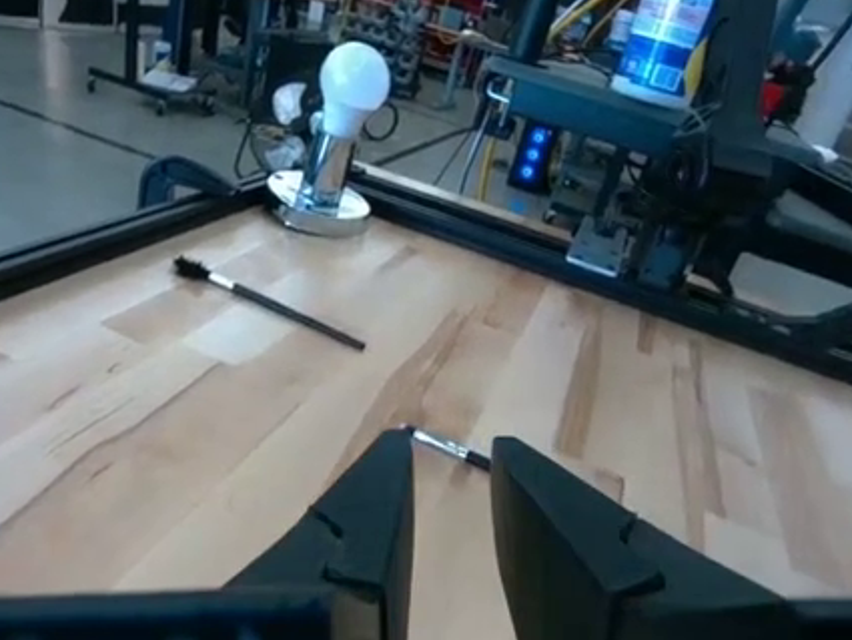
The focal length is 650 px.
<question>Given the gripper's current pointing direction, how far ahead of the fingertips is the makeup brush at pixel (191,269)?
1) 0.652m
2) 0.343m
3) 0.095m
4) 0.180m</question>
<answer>2</answer>
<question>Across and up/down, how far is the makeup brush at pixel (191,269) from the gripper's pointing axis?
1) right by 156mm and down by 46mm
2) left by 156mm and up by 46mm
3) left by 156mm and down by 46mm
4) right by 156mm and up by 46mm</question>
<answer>3</answer>
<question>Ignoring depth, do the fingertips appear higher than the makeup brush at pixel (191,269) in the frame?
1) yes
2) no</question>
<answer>2</answer>
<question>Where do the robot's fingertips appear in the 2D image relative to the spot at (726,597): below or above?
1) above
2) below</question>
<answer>1</answer>
